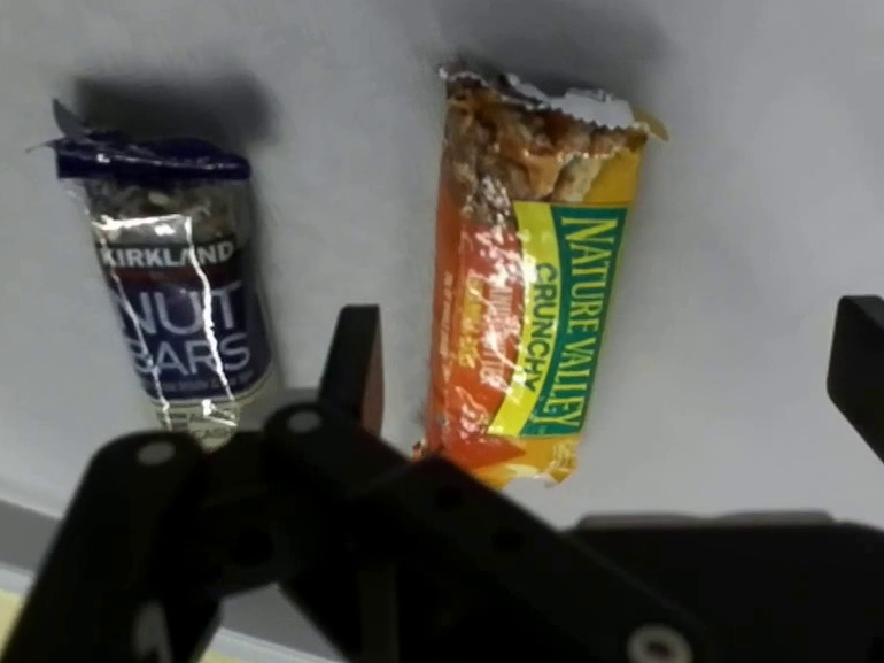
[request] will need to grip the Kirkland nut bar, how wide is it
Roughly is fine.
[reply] approx. 4 cm
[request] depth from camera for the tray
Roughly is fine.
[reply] approx. 19 cm
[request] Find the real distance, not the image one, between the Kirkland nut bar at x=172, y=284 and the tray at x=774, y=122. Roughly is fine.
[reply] approx. 14 cm
